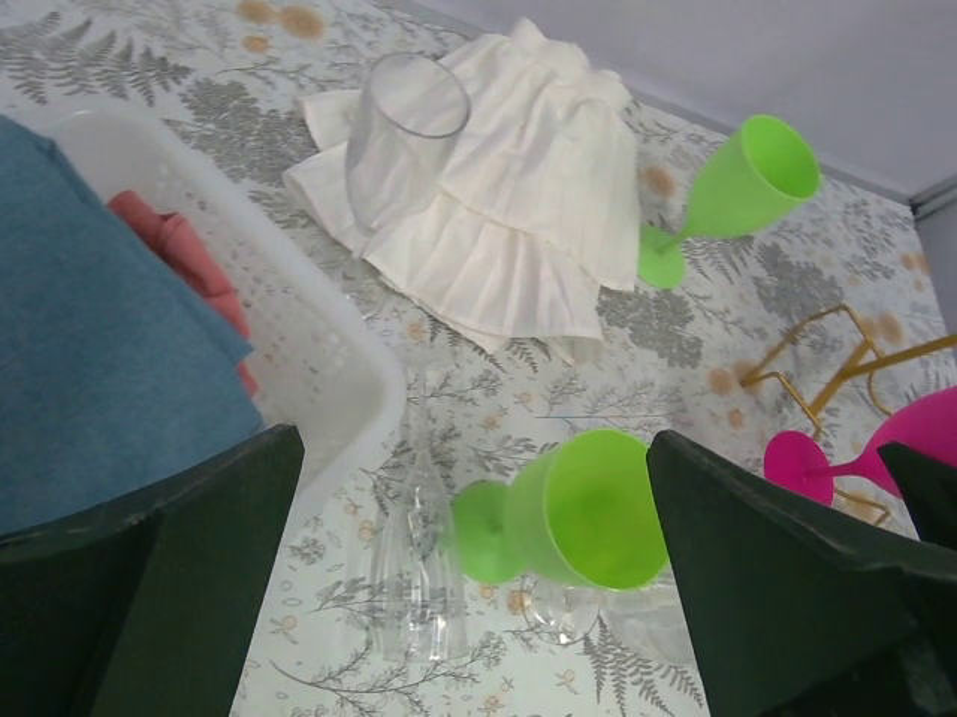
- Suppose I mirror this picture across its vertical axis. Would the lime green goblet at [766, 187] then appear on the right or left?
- left
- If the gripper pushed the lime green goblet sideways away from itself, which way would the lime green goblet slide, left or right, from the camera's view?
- right
